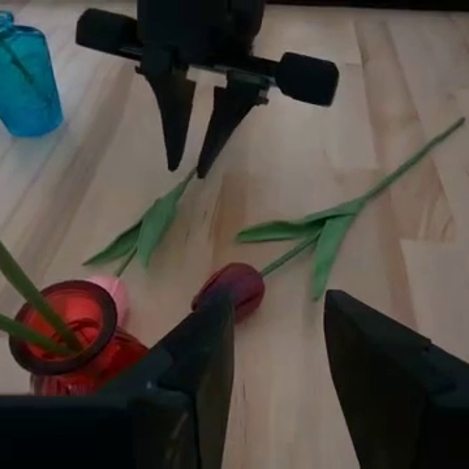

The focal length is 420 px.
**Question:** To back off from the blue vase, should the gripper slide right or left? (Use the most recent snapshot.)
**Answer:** Right

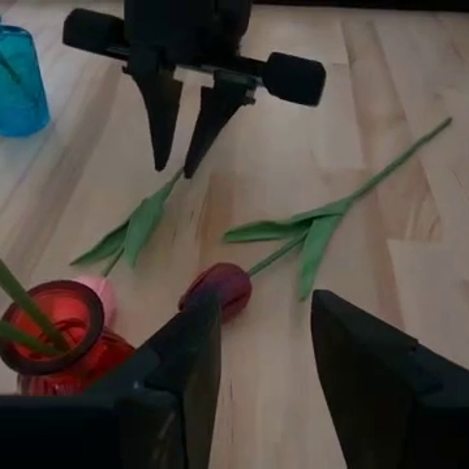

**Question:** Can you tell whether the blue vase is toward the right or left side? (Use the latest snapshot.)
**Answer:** Left

